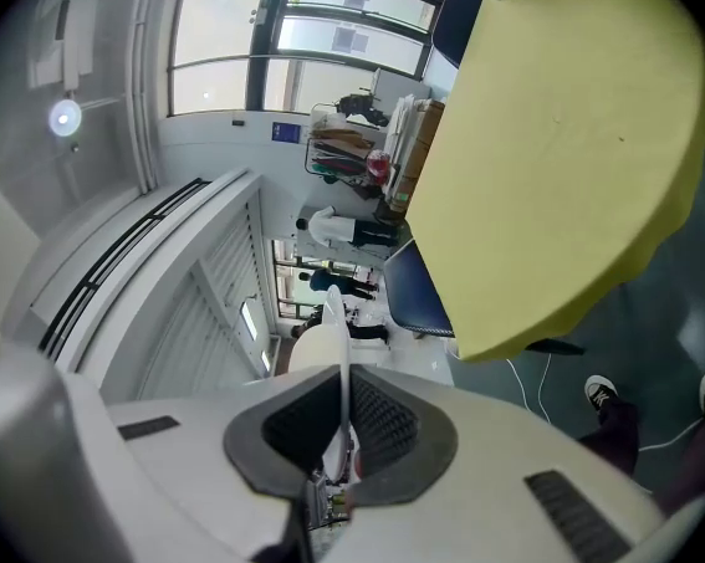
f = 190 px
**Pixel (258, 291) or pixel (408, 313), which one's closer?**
pixel (408, 313)

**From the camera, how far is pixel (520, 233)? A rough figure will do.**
1 ft

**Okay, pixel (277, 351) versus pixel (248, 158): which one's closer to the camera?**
pixel (248, 158)

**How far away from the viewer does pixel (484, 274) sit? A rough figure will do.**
1 ft

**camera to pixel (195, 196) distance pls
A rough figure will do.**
6 ft

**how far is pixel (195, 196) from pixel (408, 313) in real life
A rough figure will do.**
9 ft

